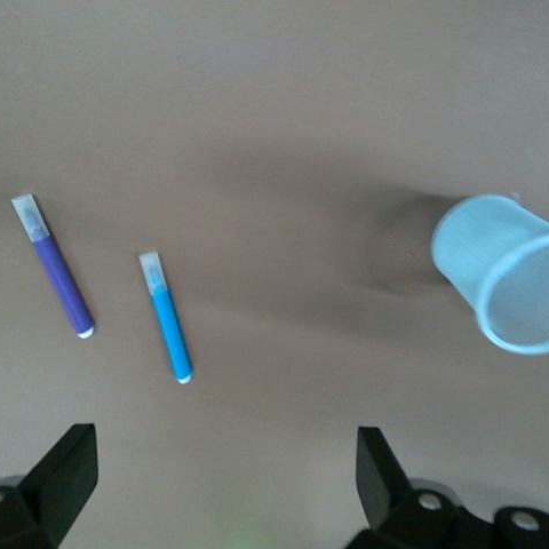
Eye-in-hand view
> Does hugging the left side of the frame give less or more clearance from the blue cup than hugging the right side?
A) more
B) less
A
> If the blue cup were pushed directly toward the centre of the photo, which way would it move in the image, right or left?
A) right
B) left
B
